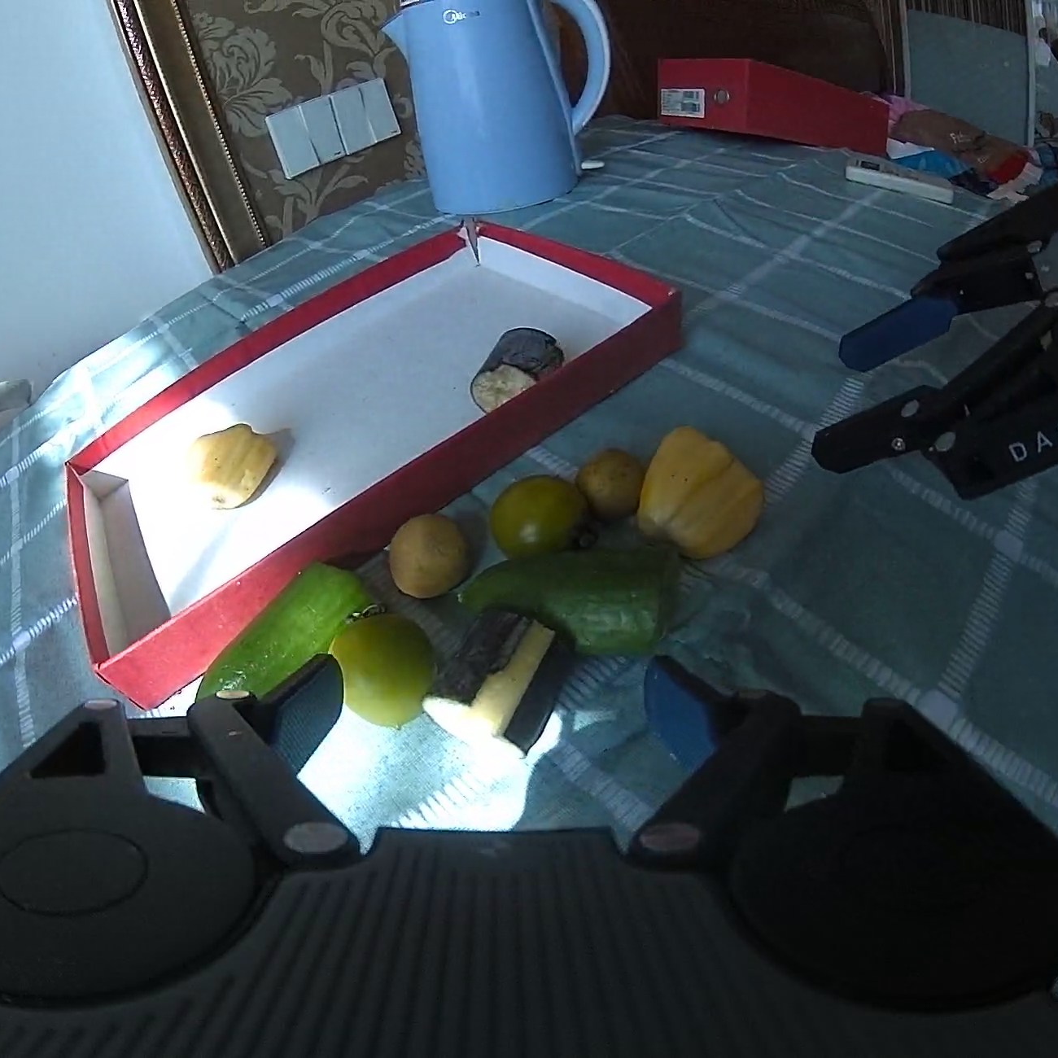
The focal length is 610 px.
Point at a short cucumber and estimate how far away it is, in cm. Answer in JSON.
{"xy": [610, 601], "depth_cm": 17.4}
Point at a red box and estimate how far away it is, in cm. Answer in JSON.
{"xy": [750, 97], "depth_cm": 51.7}
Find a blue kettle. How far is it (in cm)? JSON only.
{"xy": [497, 119], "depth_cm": 46.5}
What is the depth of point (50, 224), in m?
0.49
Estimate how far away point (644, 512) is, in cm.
21.2
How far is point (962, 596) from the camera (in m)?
0.17
